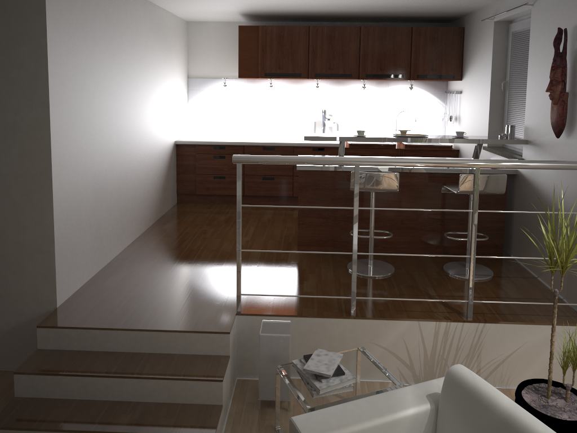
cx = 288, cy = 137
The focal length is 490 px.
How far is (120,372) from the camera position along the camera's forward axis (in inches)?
111

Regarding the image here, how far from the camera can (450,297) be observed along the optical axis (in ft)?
11.6

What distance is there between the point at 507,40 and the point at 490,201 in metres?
1.70

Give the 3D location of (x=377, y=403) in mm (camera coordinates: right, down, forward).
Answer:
(384, 1153, 2136)

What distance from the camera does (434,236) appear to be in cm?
444

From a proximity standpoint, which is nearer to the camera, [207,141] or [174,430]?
[174,430]

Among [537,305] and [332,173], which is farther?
[332,173]

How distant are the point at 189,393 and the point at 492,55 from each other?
4.11 metres

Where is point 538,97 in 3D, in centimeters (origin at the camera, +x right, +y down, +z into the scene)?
(201, -32, 395)

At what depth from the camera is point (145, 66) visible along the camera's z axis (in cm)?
500

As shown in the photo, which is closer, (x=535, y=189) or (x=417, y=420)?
(x=417, y=420)

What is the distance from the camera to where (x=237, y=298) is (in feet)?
10.7

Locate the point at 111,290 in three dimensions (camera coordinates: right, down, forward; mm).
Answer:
(-1288, 1112, 3586)

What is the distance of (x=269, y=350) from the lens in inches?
115

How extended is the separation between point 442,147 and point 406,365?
336 centimetres

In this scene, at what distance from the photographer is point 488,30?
201 inches

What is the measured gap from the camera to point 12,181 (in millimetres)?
3223

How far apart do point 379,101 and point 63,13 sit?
4310 mm

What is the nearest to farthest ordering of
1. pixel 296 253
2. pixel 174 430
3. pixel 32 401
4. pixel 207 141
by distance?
pixel 174 430, pixel 32 401, pixel 296 253, pixel 207 141

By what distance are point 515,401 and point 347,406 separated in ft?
3.63

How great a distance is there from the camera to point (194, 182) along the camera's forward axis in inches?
245

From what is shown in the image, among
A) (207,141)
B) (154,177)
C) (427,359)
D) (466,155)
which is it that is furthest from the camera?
(207,141)

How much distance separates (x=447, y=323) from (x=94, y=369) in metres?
2.18
